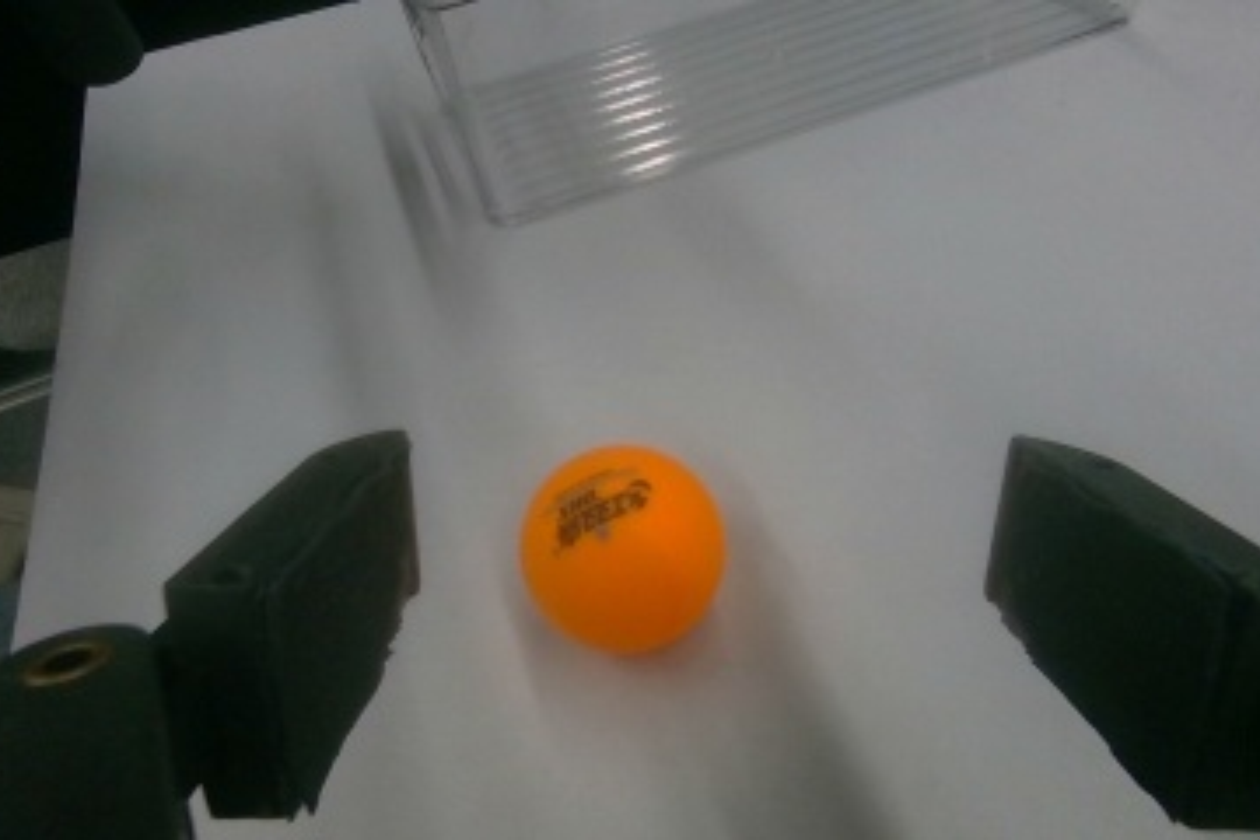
width of the ball?
Answer:
From the image, the width of the ball is estimated at 0.037 m.
